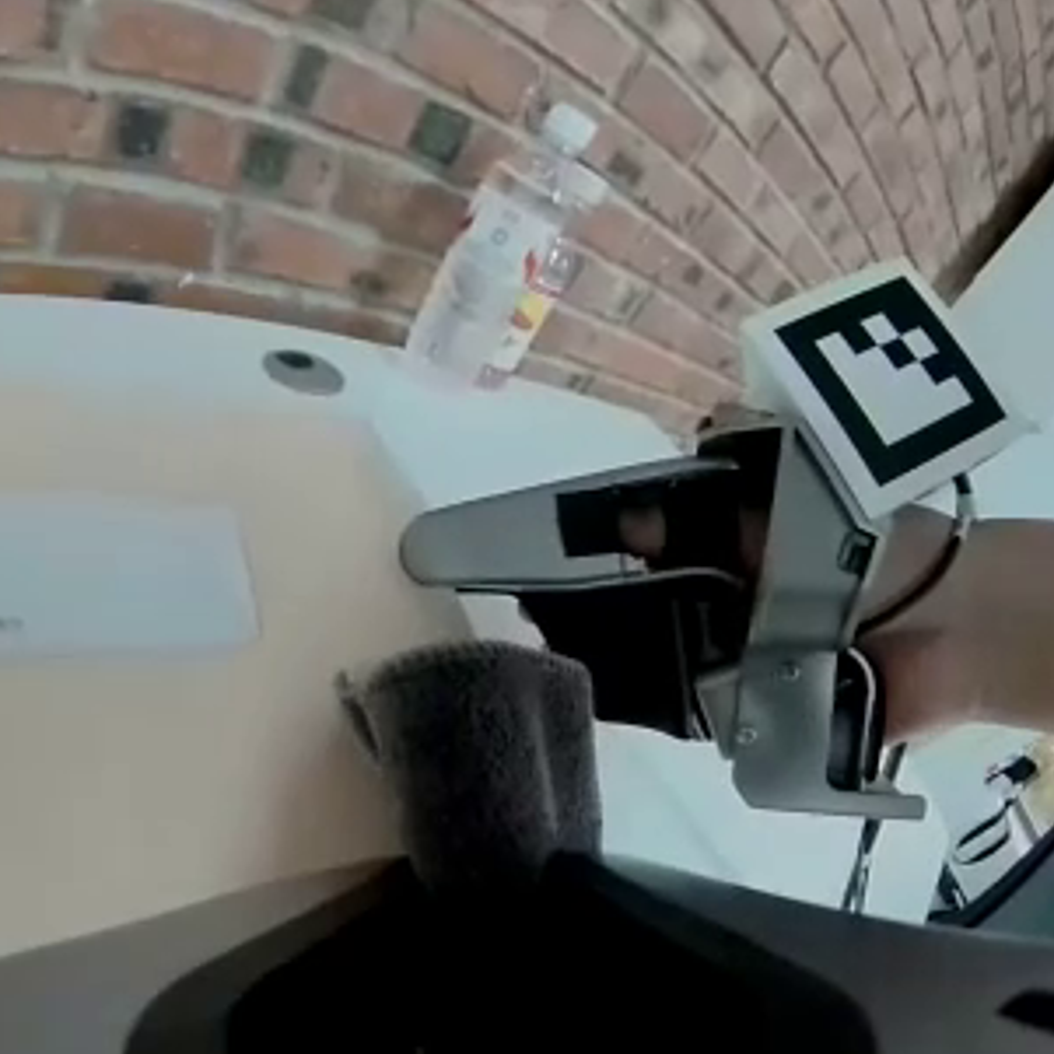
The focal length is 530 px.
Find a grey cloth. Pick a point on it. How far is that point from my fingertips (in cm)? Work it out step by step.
Where the fingertips would meet: pixel (524, 845), depth ≈ 11.0 cm
Grey cloth: pixel (481, 730), depth ≈ 9.7 cm
Forward = object depth − fingertip depth = 9.7 − 11.0 = -1.3 cm
Right of the fingertips ≈ -0.9 cm
Down from the fingertips ≈ -2.9 cm
Total distance = √(forward² + right² + down²) = √((-1.3)² + (-0.9)² + (-2.9)²) = 3.3 cm
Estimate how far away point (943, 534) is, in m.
0.123
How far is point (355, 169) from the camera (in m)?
0.310
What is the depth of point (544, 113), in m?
0.323
